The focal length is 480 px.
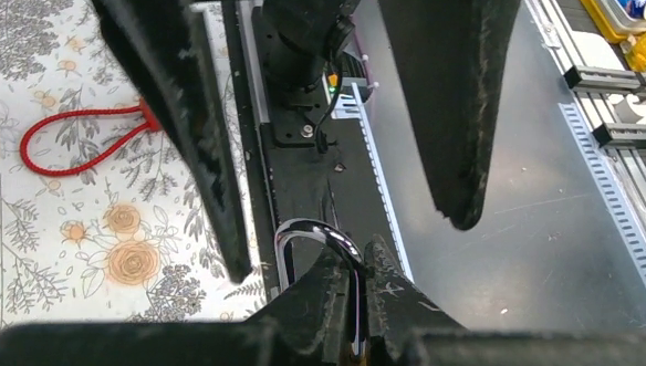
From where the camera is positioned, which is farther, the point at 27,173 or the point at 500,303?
the point at 500,303

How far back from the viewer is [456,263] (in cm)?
51.2

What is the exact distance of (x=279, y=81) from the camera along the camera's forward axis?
1.770 feet

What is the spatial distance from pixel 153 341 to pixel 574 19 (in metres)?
2.914

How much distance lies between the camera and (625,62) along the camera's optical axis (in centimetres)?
243.3

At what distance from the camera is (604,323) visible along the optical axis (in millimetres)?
533

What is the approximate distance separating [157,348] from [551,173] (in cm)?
67.6

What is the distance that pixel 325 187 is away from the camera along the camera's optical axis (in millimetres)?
509

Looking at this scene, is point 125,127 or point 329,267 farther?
point 125,127

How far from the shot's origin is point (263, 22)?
0.586m

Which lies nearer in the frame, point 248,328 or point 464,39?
point 248,328

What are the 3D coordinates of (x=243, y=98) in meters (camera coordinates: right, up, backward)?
(-0.086, 0.093, -0.537)

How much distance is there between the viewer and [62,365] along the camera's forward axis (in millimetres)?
34

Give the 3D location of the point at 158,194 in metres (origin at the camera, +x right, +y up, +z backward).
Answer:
(-0.152, -0.010, -0.456)

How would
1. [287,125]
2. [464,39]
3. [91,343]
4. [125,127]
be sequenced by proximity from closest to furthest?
[91,343], [464,39], [125,127], [287,125]

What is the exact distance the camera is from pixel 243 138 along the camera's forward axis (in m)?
0.514

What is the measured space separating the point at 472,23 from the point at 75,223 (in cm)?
41.4

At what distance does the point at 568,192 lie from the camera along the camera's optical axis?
0.618 metres

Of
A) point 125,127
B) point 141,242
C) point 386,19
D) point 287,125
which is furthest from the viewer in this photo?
point 287,125

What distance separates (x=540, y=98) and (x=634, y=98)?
0.219 m

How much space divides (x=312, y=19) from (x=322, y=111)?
125 mm

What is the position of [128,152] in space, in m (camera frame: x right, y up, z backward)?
(-0.183, 0.029, -0.468)
